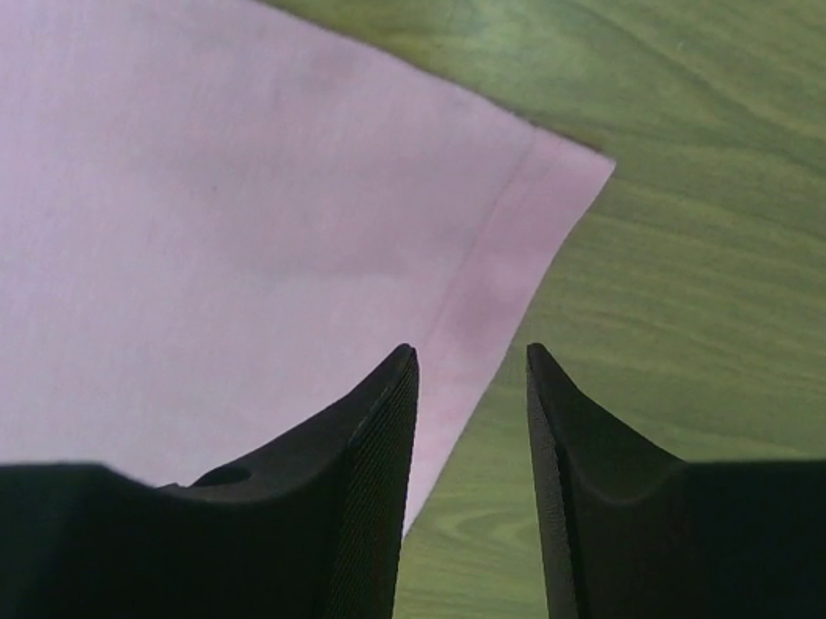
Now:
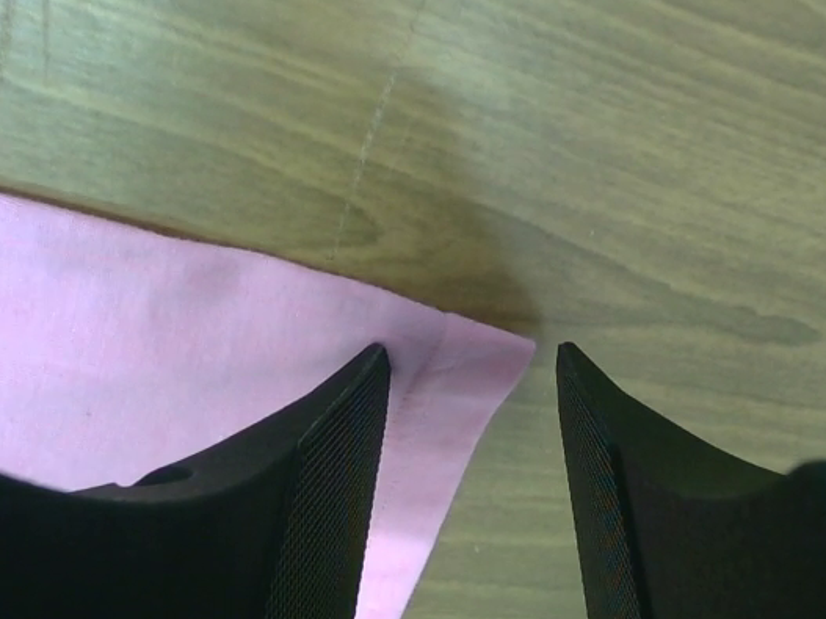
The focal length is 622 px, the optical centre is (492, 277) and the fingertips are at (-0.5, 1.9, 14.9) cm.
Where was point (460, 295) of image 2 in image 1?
[551, 96]
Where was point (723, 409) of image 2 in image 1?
[785, 244]
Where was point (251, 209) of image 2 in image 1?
out of view
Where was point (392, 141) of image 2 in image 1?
out of view
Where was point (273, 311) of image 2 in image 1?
[382, 105]
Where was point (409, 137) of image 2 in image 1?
out of view
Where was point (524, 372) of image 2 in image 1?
[603, 187]
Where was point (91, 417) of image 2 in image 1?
[217, 191]
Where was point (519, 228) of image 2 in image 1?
[613, 32]
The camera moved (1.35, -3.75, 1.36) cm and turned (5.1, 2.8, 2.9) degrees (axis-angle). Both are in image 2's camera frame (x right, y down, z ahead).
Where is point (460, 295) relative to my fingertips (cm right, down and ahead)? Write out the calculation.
In image 1: (551, 96)
Lens distortion: small
With the camera's turn undone = (551, 96) rotated by (-5.1, -2.8, -2.9) degrees = (512, 153)
Shift in y = 153 - 295 = -142 px
Pixels from centre = 153 - 277 = -124 px
Depth = (focal length · move down - pixels from centre · move ahead) / shift = (622 · (-3.75) - (-124) · 1.36) / (-142) = (-2332.5 - (-168.64)) / (-142) = -2163.86 / (-142) = 15.2 cm
Right of the camera = (x - centre x) · depth / focal length = (460 - 492) · 15.2 / 622 = -0.8 cm
Down from the camera = (y - centre y) · depth / focal length = (295 - 277) · 15.2 / 622 = 0.4 cm
From the fingertips = (right, down, depth) - fingertips = (-0.8, 0.4, 15.2) - (-0.5, 1.9, 14.9) = (-0.3, -1.5, 0.3) cm
Between the fingers? maybe
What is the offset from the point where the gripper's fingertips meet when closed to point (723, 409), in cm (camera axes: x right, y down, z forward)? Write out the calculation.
In image 1: (785, 244)
Lens distortion: small
With the camera's turn undone = (785, 244) rotated by (-5.1, -2.8, -2.9) degrees = (748, 286)
Shift in y = 286 - 409 = -123 px
Pixels from centre = 286 - 277 = 9 px
Depth = (focal length · move down - pixels from centre · move ahead) / shift = (622 · (-3.75) - 9 · 1.36) / (-123) = (-2332.5 - 12.24) / (-123) = -2344.74 / (-123) = 19.1 cm
Right of the camera = (x - centre x) · depth / focal length = (723 - 492) · 19.1 / 622 = 7.1 cm
Down from the camera = (y - centre y) · depth / focal length = (409 - 277) · 19.1 / 622 = 4.1 cm
From the fingertips = (right, down, depth) - fingertips = (7.1, 4.1, 19.1) - (-0.5, 1.9, 14.9) = (7.6, 2.2, 4.2) cm
Between the fingers? no
